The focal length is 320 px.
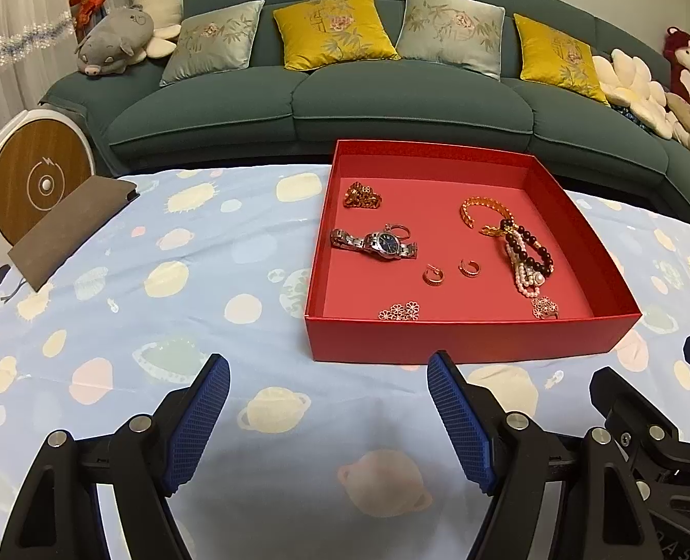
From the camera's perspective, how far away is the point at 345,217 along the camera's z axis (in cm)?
30.6

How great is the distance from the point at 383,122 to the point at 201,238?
0.664m

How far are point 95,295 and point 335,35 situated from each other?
1.137 meters

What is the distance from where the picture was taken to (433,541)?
0.404 ft

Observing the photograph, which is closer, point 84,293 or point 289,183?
point 84,293

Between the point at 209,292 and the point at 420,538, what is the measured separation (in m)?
0.232

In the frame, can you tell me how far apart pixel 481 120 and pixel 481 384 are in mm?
804

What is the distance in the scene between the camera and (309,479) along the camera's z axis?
5.94 inches

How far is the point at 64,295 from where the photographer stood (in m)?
0.242

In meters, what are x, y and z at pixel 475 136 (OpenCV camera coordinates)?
(0.370, -0.398, 0.776)

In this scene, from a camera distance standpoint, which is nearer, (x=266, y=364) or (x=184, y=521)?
(x=184, y=521)

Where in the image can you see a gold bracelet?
(483, 211)

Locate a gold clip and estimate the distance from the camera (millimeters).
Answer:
(361,198), 312 millimeters

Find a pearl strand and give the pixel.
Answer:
(520, 275)

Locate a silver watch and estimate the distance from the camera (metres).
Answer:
(374, 243), 0.259 metres

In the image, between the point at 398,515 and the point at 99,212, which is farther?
the point at 99,212

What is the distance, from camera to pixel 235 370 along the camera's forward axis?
0.652 feet

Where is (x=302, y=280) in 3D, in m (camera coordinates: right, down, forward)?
(-0.034, 0.001, 0.253)

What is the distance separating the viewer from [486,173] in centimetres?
33.9

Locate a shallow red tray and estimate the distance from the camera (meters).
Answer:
(461,342), 0.178 meters

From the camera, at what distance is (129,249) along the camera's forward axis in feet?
0.942

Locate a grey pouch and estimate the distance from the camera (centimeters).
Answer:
(66,229), 30.1 centimeters

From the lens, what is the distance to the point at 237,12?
0.908m
